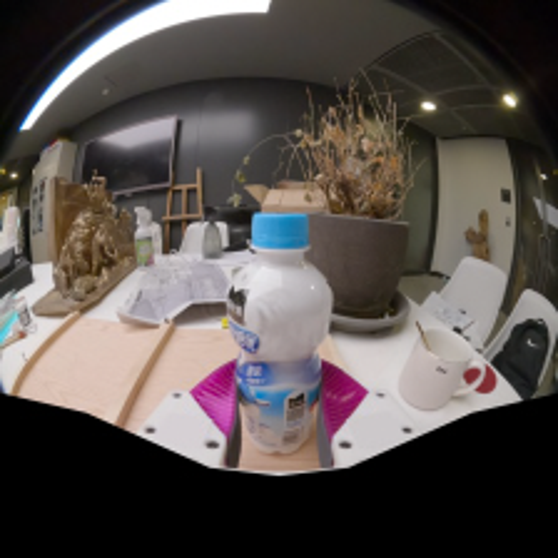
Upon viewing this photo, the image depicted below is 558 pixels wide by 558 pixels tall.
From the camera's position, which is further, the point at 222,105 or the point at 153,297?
the point at 222,105

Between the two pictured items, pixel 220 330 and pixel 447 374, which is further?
pixel 220 330

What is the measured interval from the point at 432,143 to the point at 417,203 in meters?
1.361

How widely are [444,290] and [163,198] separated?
271.7 cm

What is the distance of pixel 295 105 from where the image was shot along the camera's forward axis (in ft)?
6.615

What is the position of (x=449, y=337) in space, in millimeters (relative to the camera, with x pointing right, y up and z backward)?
(232, -82, -220)

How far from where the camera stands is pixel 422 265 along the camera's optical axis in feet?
10.914

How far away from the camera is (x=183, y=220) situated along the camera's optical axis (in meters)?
2.191

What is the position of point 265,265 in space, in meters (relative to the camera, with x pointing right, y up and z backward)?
(-0.007, 0.006, -0.100)

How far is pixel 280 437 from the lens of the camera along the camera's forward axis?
0.120 m

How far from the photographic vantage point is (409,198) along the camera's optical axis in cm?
285.5

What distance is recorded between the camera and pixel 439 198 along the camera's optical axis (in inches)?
115.66

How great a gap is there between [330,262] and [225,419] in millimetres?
324

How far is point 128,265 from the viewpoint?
0.623 meters

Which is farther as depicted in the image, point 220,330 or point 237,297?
point 220,330

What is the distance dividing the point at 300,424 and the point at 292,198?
0.697 m

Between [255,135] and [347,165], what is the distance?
2.198m

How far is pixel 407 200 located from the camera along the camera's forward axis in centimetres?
285.9

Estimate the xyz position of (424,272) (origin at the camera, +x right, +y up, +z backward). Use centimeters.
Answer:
(267.3, 9.3, -338.7)

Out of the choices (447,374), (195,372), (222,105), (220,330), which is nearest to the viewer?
(447,374)

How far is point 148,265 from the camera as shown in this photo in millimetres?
675

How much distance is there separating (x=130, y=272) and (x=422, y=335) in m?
0.835

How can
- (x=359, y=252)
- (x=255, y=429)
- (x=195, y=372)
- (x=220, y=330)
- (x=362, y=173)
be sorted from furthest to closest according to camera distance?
(x=362, y=173)
(x=220, y=330)
(x=359, y=252)
(x=195, y=372)
(x=255, y=429)
